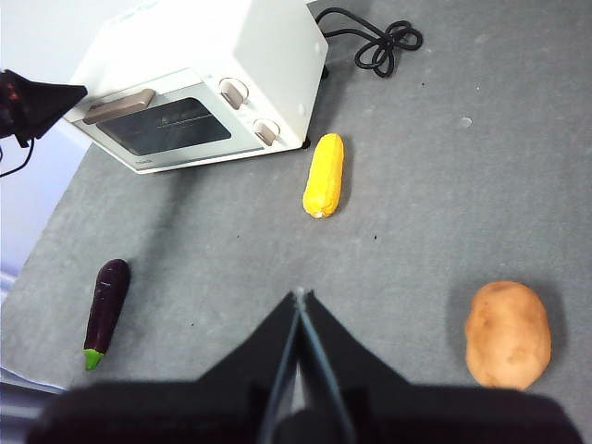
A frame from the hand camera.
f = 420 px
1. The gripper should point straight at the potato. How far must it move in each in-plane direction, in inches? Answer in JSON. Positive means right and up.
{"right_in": 6.3, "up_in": -5.1}
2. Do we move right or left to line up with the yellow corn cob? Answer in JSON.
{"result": "right"}
